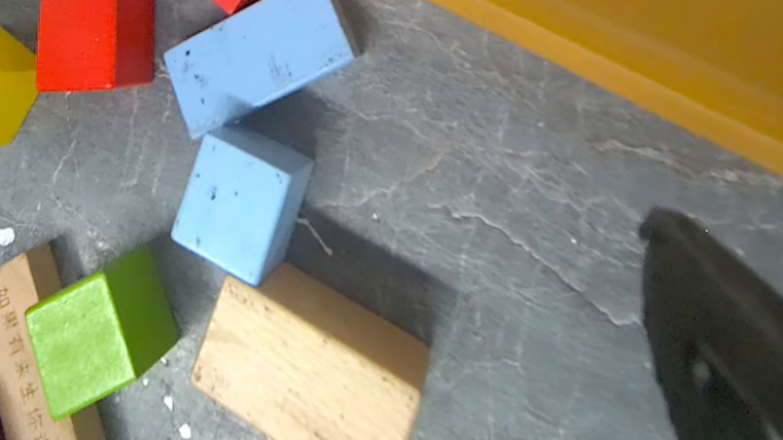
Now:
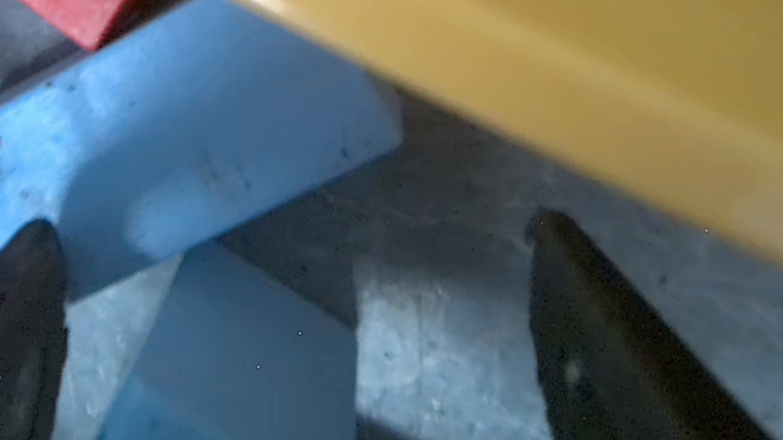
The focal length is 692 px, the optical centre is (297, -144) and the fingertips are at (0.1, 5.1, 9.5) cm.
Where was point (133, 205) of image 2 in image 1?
[240, 83]
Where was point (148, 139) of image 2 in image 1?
[250, 53]
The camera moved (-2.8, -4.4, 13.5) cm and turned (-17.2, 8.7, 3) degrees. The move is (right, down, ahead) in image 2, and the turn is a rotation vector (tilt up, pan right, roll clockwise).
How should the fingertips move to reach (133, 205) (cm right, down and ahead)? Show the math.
Match in image 1: (240, 83)
Lens distortion: small
With the camera's turn undone = (240, 83) rotated by (17.2, -8.7, -3) degrees = (143, -125)
Disparity in y = -125 - 205 = -330 px
Pixels from centre = -125 - (-144) = 19 px
Depth = (focal length * move down - pixels from centre * move ahead) / disparity = (692 * (-4.4) - 19 * 13.5) / (-330) = (-3044.8 - 256.5) / (-330) = -3301.3 / (-330) = 10.0 cm
Right of the camera ≈ -2.4 cm
Down from the camera ≈ 4.7 cm
Offset = (right, down, depth) - fingertips = (-2.4, 4.7, 10.0) - (0.1, 5.1, 9.5) = (-2.5, -0.4, 0.5) cm
Between the fingers? maybe
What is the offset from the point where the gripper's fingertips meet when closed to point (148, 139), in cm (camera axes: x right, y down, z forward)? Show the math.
Match in image 1: (250, 53)
Lens distortion: small
With the camera's turn undone = (250, 53) rotated by (17.2, -8.7, -3) degrees = (151, -153)
Disparity in y = -153 - 139 = -292 px
Pixels from centre = -153 - (-144) = -9 px
Depth = (focal length * move down - pixels from centre * move ahead) / disparity = (692 * (-4.4) - (-9) * 13.5) / (-292) = (-3044.8 - (-121.5)) / (-292) = -2923.3 / (-292) = 10.0 cm
Right of the camera ≈ -2.2 cm
Down from the camera ≈ 3.8 cm
Offset = (right, down, depth) - fingertips = (-2.2, 3.8, 10.0) - (0.1, 5.1, 9.5) = (-2.3, -1.3, 0.5) cm
Between the fingers? maybe
